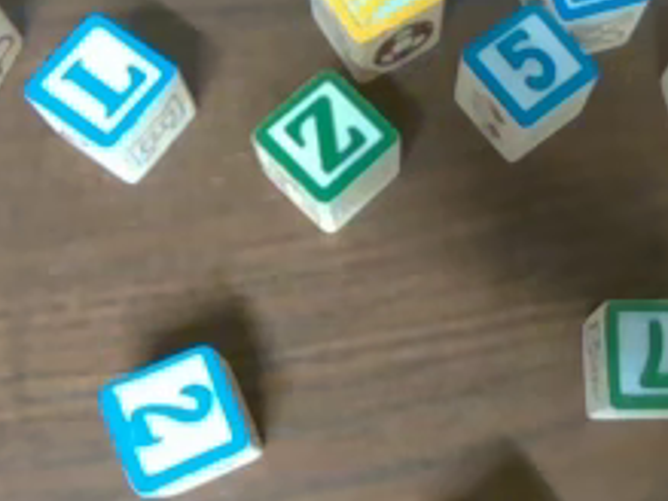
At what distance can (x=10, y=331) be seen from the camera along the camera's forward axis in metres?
0.300

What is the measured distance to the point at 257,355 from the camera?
11.62 inches

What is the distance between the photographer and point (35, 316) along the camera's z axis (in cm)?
30.1

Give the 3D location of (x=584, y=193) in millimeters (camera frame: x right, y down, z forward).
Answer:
(79, -18, 303)

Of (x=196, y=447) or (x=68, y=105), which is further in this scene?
(x=68, y=105)

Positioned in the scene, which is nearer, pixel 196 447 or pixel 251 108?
pixel 196 447

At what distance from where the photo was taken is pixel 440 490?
283 millimetres

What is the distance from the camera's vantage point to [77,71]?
28.6cm

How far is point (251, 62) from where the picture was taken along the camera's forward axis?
0.318 meters

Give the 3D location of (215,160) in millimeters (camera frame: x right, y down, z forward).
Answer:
(-34, -27, 310)

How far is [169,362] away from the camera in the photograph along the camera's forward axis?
265 millimetres

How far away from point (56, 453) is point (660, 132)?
203mm

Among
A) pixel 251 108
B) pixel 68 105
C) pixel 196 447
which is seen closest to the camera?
pixel 196 447

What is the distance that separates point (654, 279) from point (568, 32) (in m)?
0.080

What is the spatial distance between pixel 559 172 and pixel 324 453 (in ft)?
0.364

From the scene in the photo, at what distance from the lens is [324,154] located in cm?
27.7

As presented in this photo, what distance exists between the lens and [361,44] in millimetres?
288

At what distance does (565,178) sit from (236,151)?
0.101 metres

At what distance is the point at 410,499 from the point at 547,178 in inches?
4.15

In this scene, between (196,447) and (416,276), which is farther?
(416,276)

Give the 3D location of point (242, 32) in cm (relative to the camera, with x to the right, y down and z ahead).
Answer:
(-2.7, -6.9, 32.0)

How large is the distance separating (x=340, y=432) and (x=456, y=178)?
3.30 inches

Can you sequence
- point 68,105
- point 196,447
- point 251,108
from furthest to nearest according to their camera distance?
point 251,108 > point 68,105 > point 196,447
